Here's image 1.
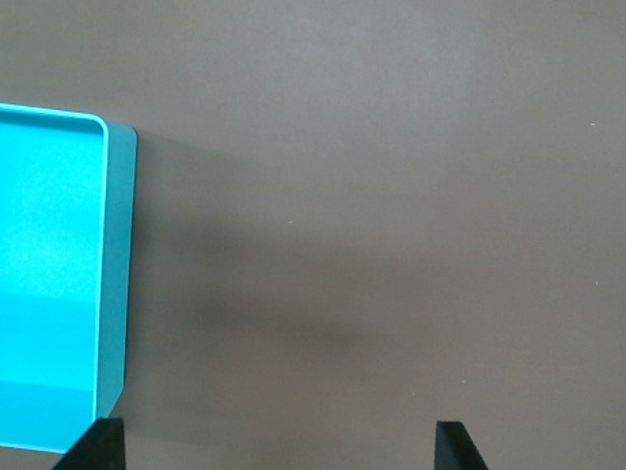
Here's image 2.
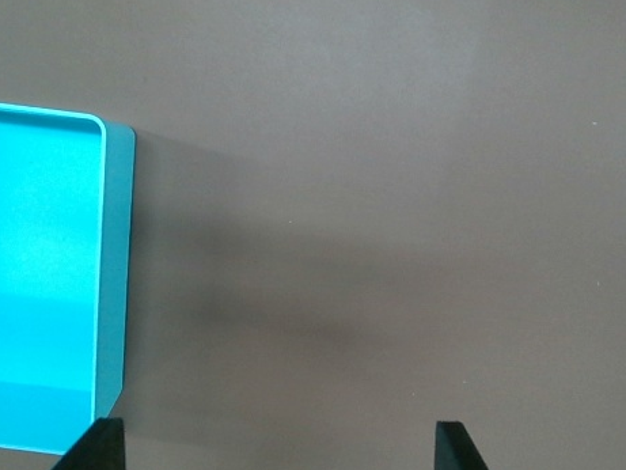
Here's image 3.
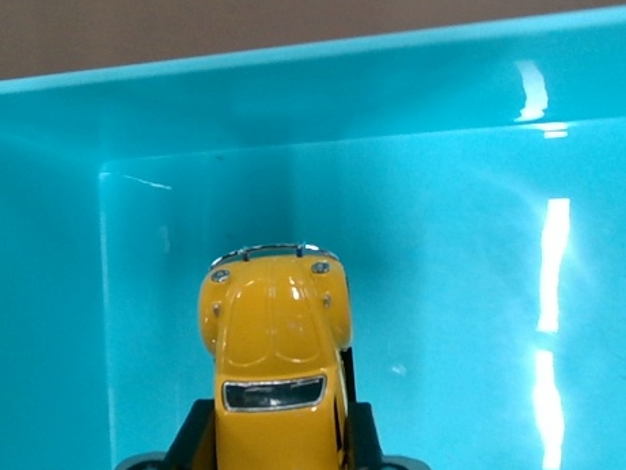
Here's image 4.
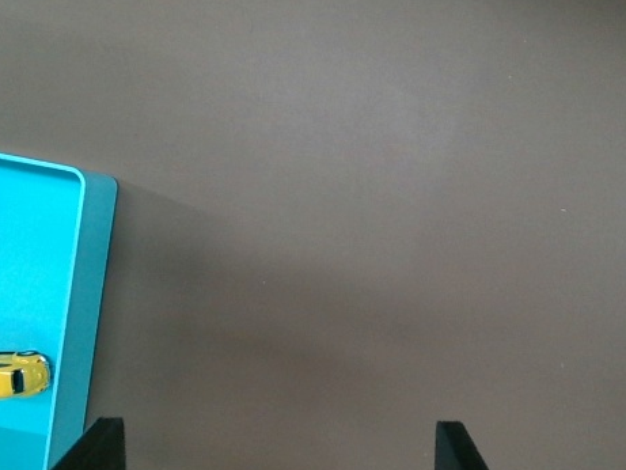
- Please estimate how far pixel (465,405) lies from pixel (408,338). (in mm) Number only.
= 101
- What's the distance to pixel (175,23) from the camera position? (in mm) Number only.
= 539
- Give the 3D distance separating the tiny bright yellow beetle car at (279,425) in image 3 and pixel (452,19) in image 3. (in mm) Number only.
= 193
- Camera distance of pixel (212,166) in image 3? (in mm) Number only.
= 262
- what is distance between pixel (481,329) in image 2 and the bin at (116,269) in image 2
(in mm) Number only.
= 392
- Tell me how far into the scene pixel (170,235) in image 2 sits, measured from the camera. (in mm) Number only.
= 562
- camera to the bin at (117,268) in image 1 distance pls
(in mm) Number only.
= 524
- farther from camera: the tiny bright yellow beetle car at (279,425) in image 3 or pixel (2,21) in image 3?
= pixel (2,21) in image 3
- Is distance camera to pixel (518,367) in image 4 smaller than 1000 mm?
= Yes.
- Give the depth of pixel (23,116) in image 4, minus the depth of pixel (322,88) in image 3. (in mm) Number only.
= 371
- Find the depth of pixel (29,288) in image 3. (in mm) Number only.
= 232
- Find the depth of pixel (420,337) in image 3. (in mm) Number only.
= 244
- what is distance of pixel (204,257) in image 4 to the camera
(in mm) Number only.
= 568
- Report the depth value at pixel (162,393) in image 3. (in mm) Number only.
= 269
